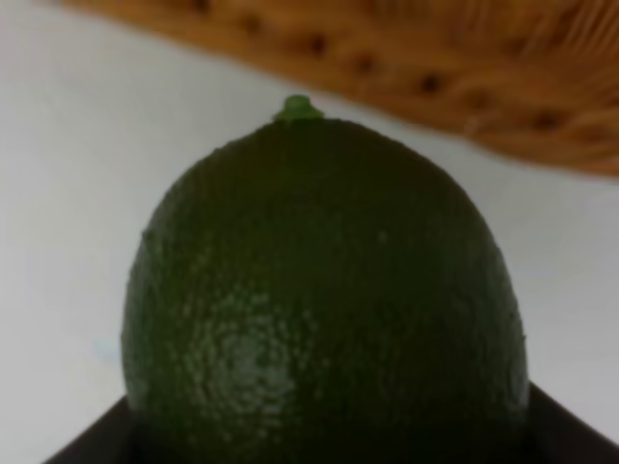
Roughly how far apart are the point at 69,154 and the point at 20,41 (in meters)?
0.044

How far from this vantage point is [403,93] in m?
0.177

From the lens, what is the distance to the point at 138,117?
0.225m

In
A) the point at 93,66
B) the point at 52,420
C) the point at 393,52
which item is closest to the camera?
the point at 52,420

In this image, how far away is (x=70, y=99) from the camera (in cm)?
22.1

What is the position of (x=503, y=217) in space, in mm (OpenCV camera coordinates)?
(82, -7, 244)

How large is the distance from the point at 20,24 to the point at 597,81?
0.670ft

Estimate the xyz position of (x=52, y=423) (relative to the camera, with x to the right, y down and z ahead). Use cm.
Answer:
(-4.1, 3.0, 9.5)

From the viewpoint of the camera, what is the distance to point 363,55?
174 mm

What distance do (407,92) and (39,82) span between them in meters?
0.138

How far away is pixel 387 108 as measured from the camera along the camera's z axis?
0.180 m

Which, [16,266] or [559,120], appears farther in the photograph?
[16,266]

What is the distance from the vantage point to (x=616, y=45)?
20.0cm

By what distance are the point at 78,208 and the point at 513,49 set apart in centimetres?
16.6

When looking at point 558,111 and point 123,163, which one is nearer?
point 558,111

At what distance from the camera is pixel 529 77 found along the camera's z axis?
0.186m

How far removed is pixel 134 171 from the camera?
226mm

